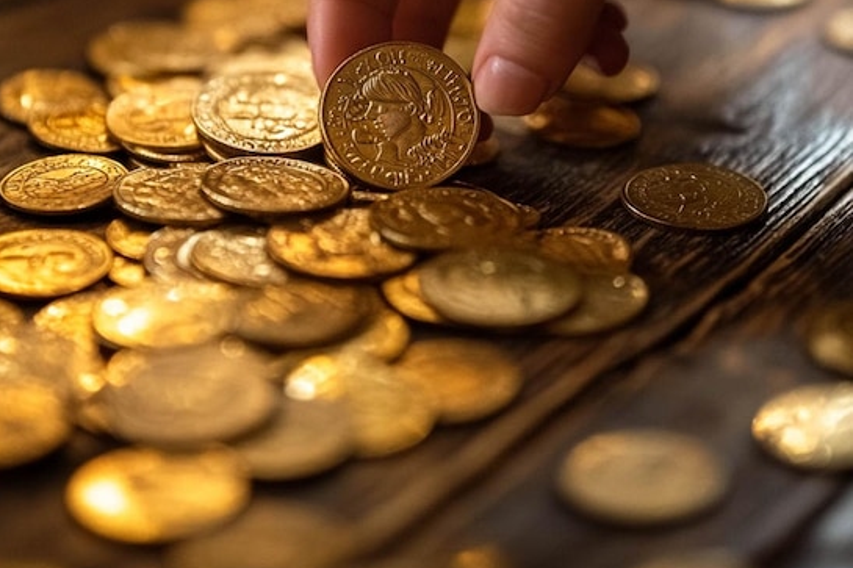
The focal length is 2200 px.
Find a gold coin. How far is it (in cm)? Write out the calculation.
Pixel: (157, 493)
Edge pixels: (64, 499), (249, 485)
Apparent span = sqrt((249 - 64)**2 + (499 - 485)**2) = 186 px
Actual span ~ 2.8 cm
Distance from the camera = focal length * actual span / apparent span = 2200 * 2.8 / 186 = 33.1 cm
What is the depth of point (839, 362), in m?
0.362
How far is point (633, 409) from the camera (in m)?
0.354
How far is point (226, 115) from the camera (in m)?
0.437
